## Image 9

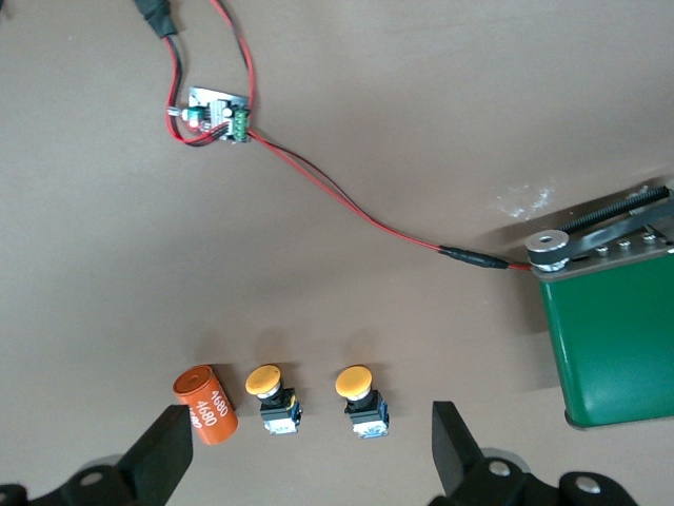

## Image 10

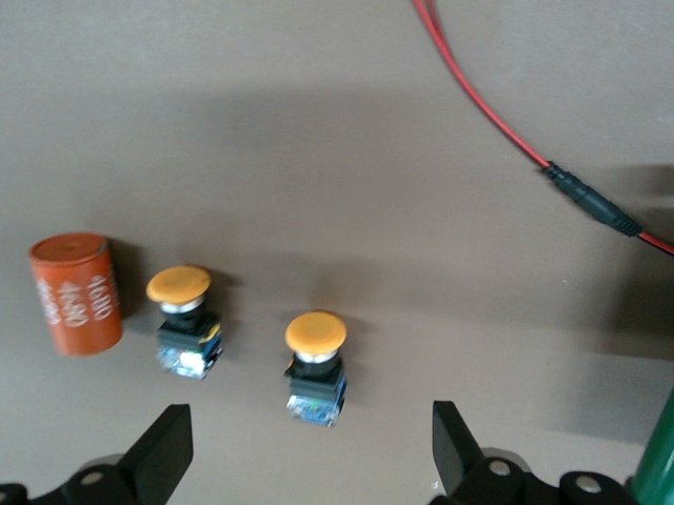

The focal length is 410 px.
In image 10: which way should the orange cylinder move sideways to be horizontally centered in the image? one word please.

right

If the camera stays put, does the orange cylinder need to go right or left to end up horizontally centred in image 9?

right

